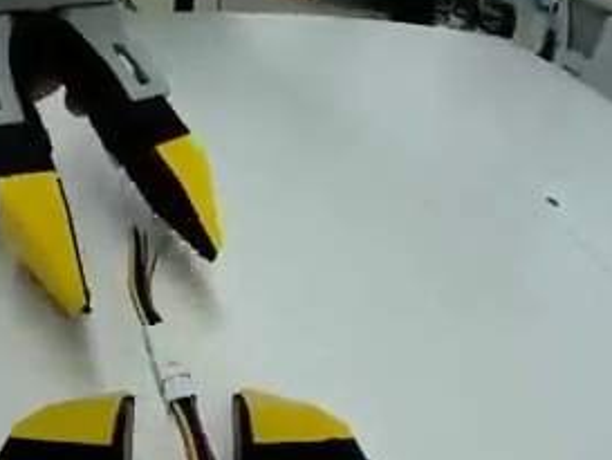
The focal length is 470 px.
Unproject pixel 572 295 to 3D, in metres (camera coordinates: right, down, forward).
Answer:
(0.169, 0.042, 0.260)

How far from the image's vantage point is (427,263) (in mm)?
255

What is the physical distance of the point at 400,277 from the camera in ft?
0.789

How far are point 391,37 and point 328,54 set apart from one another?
8.35 inches

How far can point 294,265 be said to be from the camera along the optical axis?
231 millimetres

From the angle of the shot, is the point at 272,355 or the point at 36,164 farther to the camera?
the point at 272,355

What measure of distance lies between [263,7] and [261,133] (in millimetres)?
4257

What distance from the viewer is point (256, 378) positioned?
0.175 metres

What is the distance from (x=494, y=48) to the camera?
82.7 centimetres

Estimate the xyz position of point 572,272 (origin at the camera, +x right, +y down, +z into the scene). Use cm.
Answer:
(18.0, 3.1, 27.9)

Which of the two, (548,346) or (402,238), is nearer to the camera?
(548,346)

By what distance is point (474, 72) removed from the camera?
617 millimetres

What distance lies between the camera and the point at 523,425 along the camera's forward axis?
0.181m

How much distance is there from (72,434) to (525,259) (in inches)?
10.63

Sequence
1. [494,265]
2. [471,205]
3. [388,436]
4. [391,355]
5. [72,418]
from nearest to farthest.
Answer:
[72,418]
[388,436]
[391,355]
[494,265]
[471,205]

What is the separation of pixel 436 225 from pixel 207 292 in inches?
5.94

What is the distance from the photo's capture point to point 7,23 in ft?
0.500

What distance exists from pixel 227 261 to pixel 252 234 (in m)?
0.025

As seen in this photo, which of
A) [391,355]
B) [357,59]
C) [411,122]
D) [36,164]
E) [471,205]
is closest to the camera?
[36,164]

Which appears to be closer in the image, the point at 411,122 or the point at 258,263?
the point at 258,263

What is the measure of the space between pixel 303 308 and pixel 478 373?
8.7cm

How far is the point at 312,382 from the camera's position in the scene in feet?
0.590

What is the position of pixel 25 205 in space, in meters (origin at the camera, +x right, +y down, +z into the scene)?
(-0.088, -0.007, 0.131)
